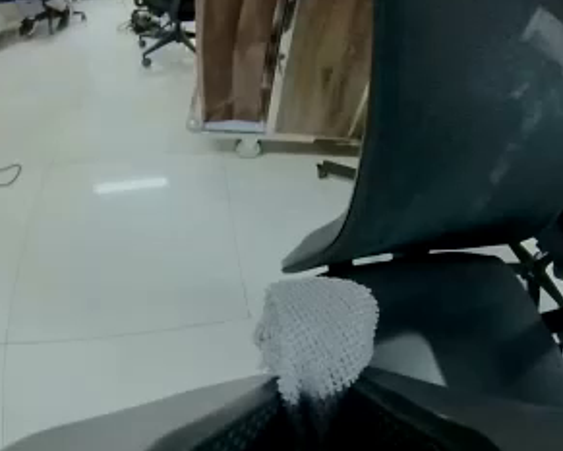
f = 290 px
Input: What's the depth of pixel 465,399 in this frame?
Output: It's 6.1 cm away.
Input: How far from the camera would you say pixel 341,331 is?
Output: That's 9.6 cm.
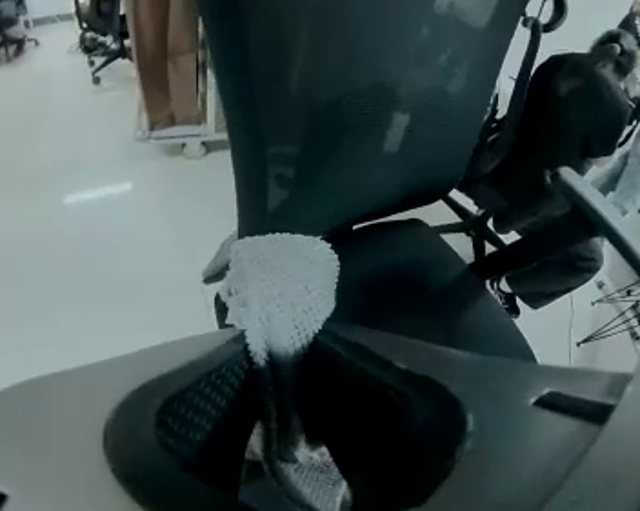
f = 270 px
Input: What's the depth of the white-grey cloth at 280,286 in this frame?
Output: It's 10.4 cm away.
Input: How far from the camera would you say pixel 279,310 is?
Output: That's 10.2 cm.
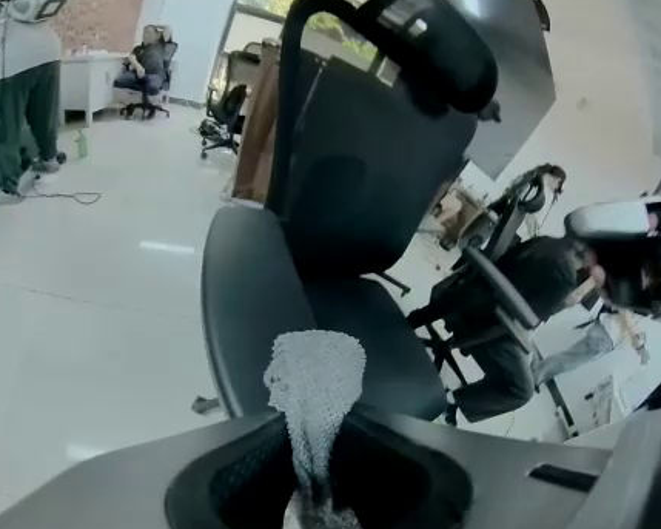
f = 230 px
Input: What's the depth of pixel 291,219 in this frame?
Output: It's 47.4 cm away.
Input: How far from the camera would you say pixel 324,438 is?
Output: That's 8.1 cm.
